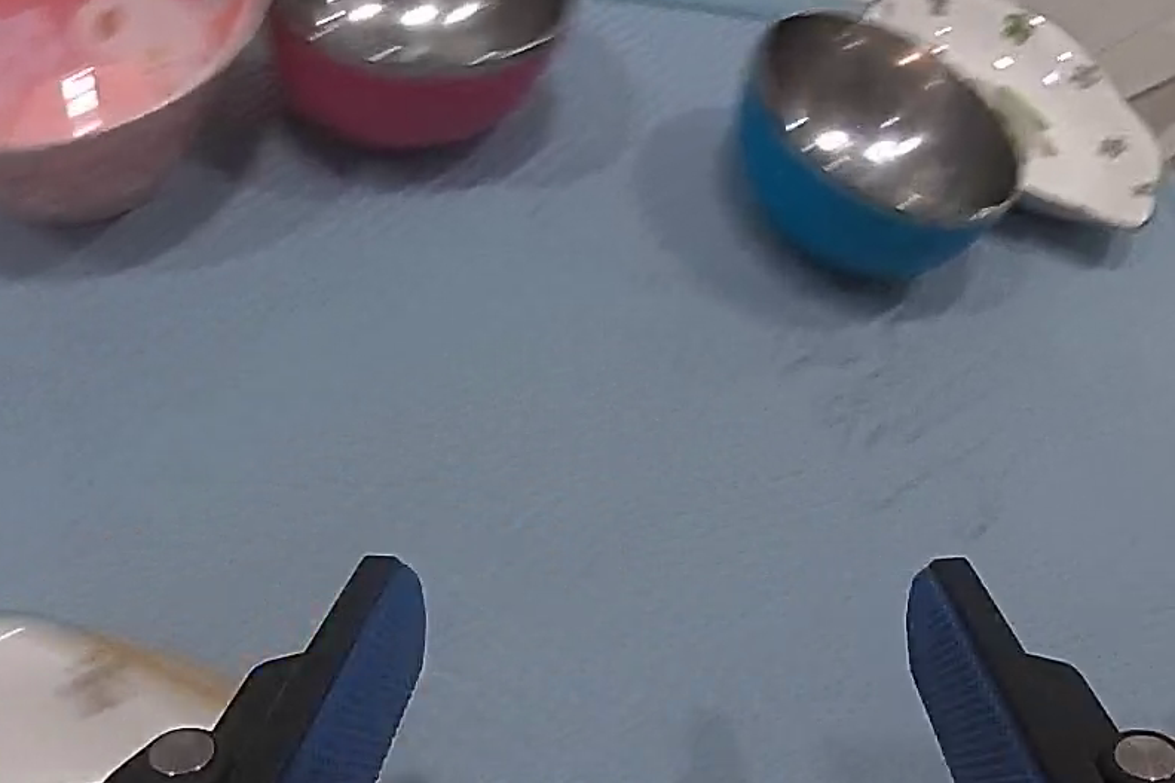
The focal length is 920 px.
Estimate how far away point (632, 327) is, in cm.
31.4
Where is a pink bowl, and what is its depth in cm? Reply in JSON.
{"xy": [60, 58], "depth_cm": 28.8}
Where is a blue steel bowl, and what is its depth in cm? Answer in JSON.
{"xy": [877, 159], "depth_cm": 37.6}
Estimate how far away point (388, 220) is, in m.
0.308
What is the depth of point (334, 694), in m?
0.086
